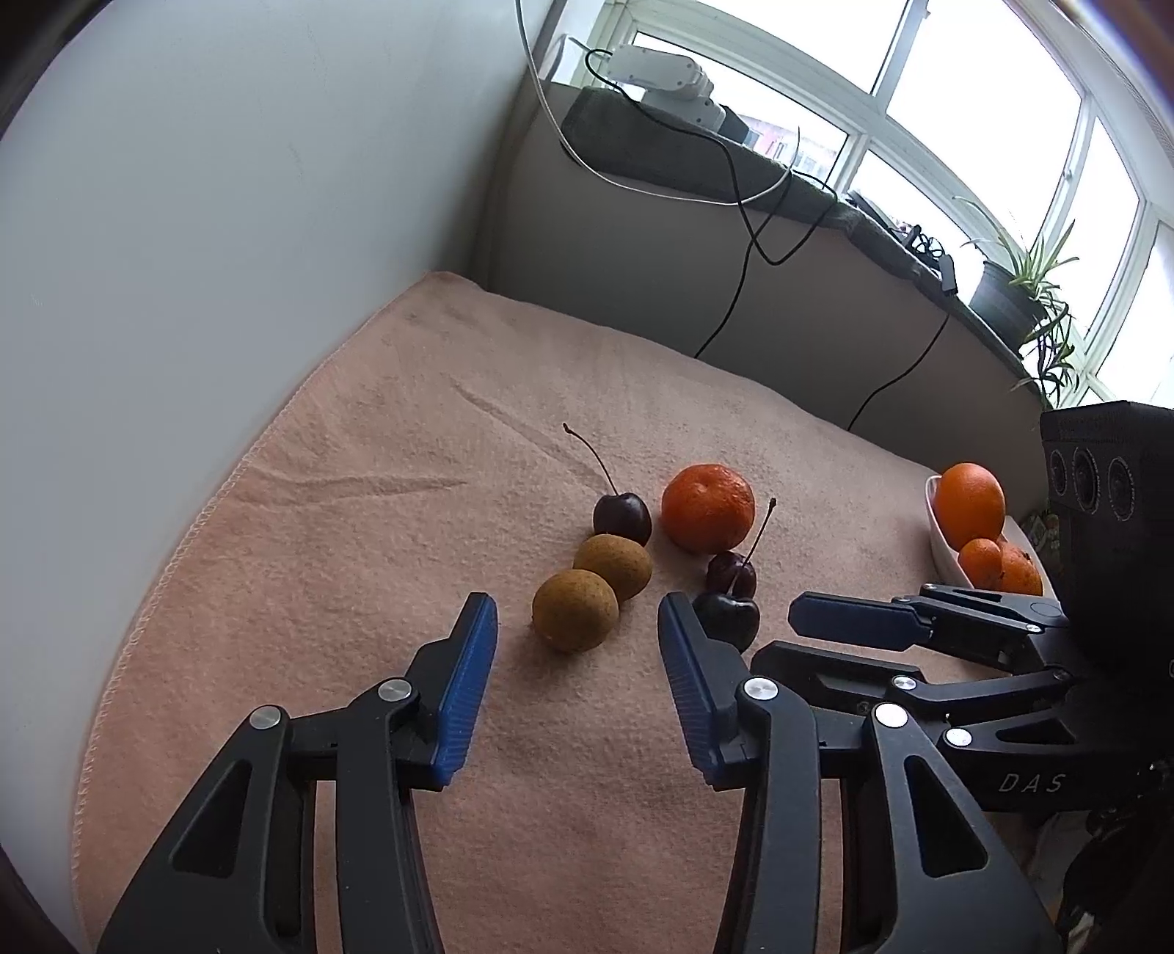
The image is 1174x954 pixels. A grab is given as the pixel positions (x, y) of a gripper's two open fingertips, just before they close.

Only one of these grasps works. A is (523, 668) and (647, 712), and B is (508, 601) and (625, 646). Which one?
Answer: B

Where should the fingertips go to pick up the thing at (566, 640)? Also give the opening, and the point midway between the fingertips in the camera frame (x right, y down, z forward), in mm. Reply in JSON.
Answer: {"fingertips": [[506, 582], [629, 662]], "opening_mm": 48, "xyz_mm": [-4, 43, 141]}

